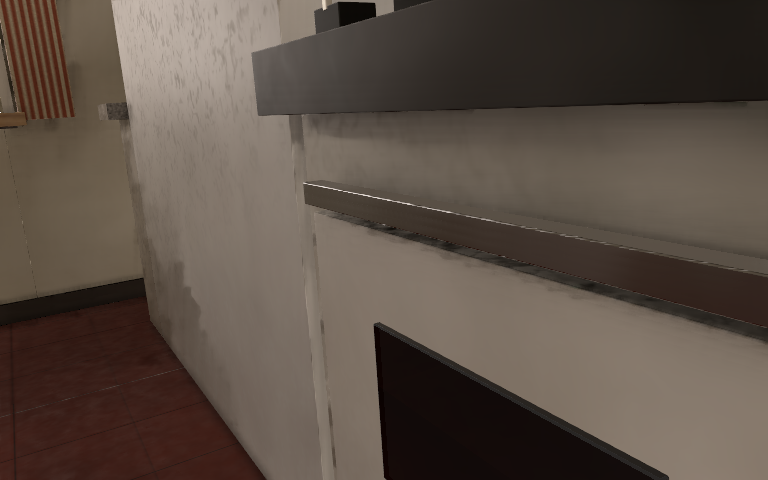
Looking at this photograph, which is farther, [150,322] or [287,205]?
[150,322]

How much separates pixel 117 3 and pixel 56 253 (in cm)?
127.9

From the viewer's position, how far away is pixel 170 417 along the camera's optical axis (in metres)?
1.784

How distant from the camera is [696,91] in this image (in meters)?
0.325

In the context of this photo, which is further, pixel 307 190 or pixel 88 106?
pixel 88 106

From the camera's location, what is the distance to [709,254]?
363 millimetres

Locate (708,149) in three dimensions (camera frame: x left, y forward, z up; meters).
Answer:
(-0.212, 0.396, 0.059)

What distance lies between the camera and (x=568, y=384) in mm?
499

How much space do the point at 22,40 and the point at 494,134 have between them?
242.1cm

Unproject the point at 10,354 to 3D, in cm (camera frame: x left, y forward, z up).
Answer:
(144.7, 234.7, -44.4)

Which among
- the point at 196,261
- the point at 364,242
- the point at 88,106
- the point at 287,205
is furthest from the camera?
the point at 88,106

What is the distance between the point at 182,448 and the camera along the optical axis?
1616 mm

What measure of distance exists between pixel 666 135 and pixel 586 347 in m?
0.170

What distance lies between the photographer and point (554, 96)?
40.9cm

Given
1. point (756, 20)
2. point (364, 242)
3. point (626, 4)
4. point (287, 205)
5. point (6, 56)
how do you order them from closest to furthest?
point (756, 20)
point (626, 4)
point (364, 242)
point (287, 205)
point (6, 56)

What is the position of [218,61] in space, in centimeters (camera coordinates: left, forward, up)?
(33.6, 122.9, 36.2)

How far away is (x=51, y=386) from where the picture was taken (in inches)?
80.40

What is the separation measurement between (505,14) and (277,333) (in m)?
0.895

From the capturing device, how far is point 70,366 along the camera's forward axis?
2.197m

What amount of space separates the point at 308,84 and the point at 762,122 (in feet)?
1.636

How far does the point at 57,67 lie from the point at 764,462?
8.826 ft

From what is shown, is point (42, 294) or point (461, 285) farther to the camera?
point (42, 294)

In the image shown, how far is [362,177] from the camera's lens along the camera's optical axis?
2.622 feet
